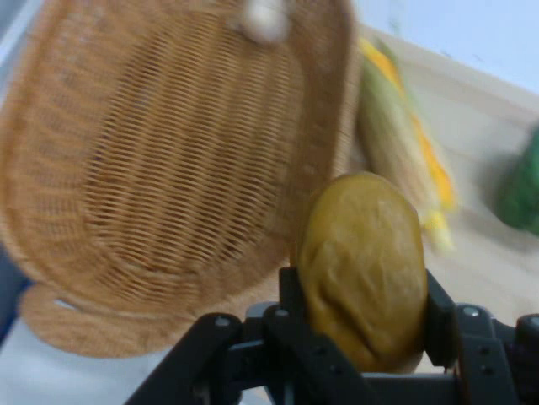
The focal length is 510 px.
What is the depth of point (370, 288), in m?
0.149
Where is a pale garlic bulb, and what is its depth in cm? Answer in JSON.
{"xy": [262, 18], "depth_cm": 46.5}
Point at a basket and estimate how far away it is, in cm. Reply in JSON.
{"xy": [168, 169], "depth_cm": 42.8}
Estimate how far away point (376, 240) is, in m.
0.154
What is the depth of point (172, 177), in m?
0.425
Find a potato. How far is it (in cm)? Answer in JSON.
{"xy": [365, 268], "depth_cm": 15.1}
